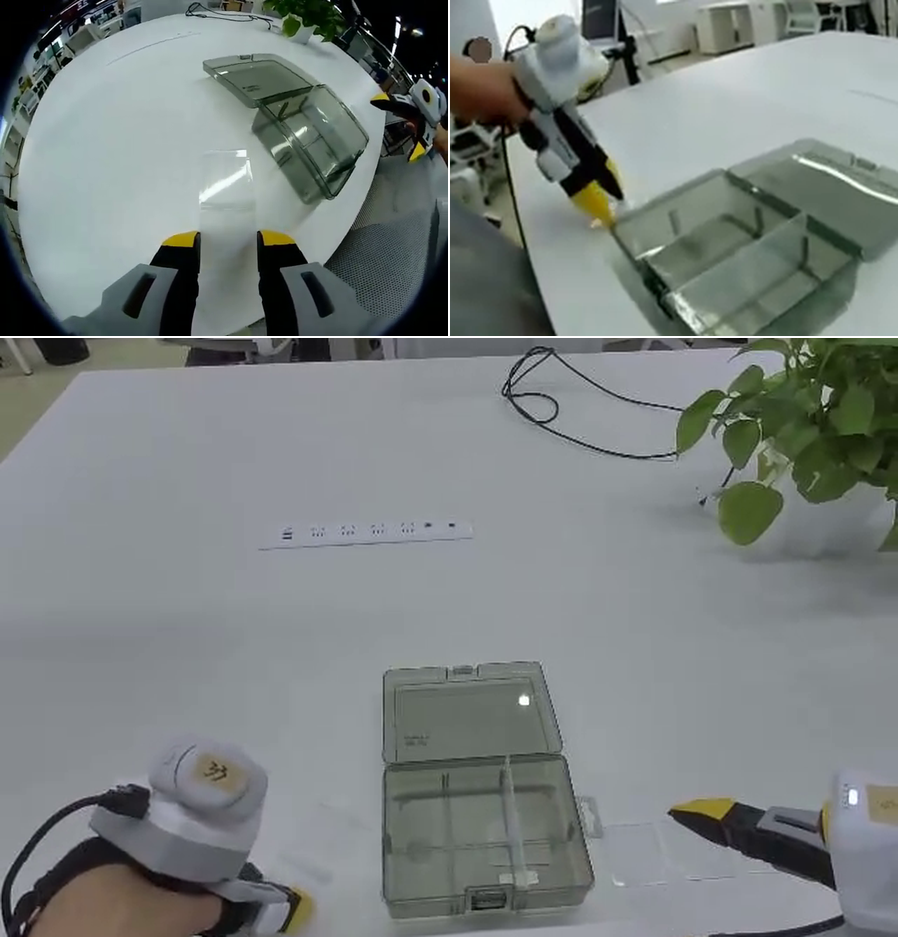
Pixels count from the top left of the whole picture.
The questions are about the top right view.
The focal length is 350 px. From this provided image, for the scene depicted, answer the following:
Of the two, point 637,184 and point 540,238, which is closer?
point 540,238

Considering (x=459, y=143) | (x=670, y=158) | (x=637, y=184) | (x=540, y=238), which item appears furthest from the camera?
(x=459, y=143)

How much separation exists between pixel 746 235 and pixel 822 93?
396 millimetres

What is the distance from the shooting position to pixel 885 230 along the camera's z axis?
8.83 inches

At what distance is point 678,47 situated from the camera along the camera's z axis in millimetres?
5137

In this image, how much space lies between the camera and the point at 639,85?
905 mm

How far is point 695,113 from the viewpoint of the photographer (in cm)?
61.1

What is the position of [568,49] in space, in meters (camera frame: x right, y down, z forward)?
(-0.092, -0.103, 0.284)

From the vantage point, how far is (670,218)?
0.309 meters

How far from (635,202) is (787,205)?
0.191 meters

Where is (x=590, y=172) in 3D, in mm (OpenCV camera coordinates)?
(-93, 4, 388)

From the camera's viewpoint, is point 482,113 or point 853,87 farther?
point 853,87

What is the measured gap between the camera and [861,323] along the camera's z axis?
19.1 centimetres

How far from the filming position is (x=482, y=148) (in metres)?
2.312

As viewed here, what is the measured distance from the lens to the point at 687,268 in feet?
0.924

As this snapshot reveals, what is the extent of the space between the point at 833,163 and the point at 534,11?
191.91 inches

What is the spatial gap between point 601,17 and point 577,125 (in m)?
0.748
